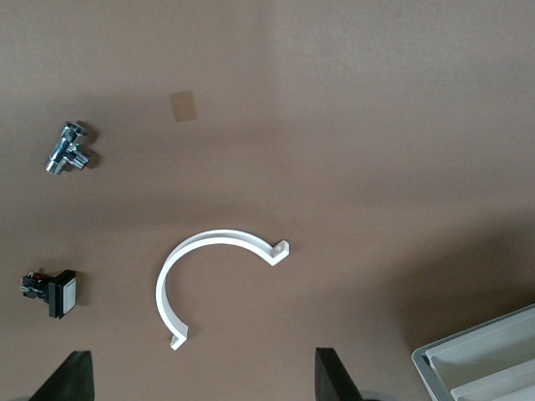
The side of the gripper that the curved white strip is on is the right.
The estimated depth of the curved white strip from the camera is 43.4 cm.
